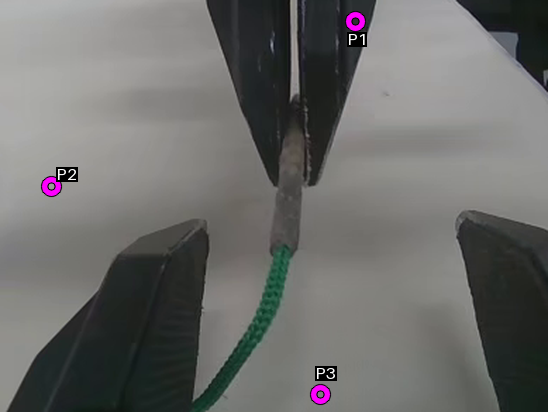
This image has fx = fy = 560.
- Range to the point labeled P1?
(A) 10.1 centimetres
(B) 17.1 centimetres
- A
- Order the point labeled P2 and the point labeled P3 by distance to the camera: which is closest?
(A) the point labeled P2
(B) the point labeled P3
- B
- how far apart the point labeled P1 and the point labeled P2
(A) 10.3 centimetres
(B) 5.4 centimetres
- A
